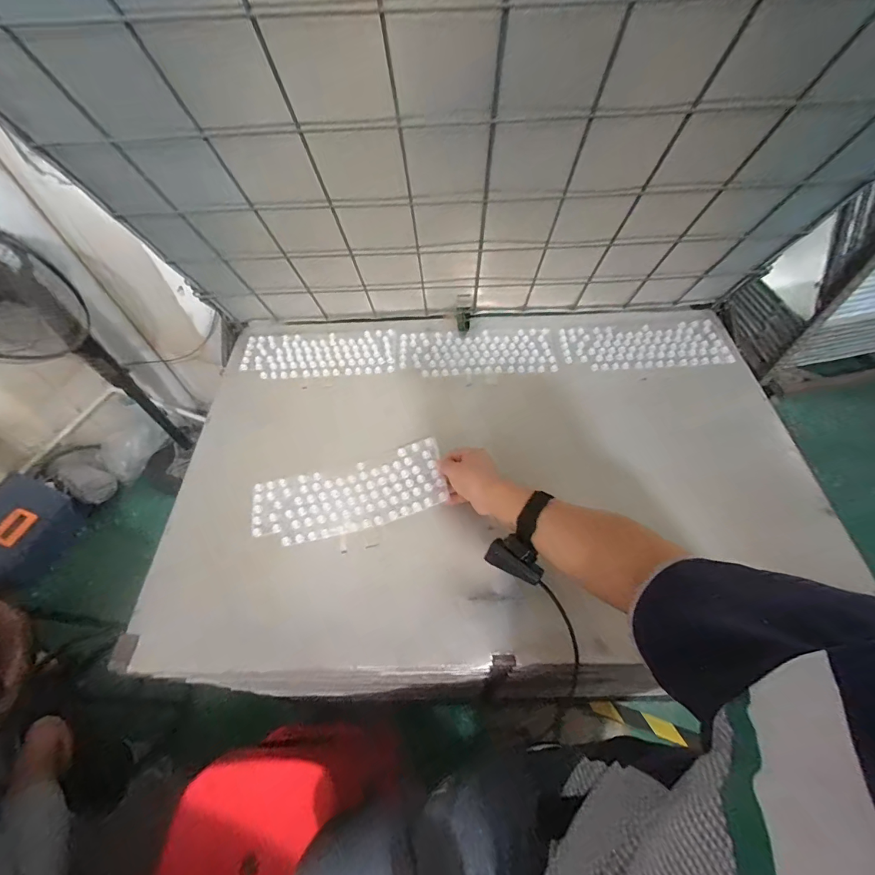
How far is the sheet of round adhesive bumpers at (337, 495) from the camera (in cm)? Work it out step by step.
Opposite edges: (250, 524), (439, 472)
Actual size ≈ 29.8 cm
Apparent size = sqrt((439 - 250)^2 + (524 - 472)^2) = 196 px
Focal length ≈ 420 px
Depth = focal length * actual size / apparent size = 420 * 29.8 / 196 = 63.9 cm
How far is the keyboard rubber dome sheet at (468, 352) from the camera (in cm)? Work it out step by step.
Opposite edges: (399, 354), (554, 351)
Actual size ≈ 30.7 cm
Apparent size = sqrt((554 - 399)^2 + (354 - 351)^2) = 155 px
Depth = focal length * actual size / apparent size = 420 * 30.7 / 155 = 83.2 cm
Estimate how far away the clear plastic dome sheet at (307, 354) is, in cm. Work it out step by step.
Opposite edges: (241, 359), (395, 352)
Actual size ≈ 30.9 cm
Apparent size = sqrt((395 - 241)^2 + (359 - 352)^2) = 154 px
Depth = focal length * actual size / apparent size = 420 * 30.9 / 154 = 84.3 cm
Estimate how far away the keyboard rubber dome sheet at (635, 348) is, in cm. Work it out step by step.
Opposite edges: (560, 354), (730, 344)
Actual size ≈ 33.2 cm
Apparent size = sqrt((730 - 560)^2 + (354 - 344)^2) = 170 px
Depth = focal length * actual size / apparent size = 420 * 33.2 / 170 = 82.0 cm
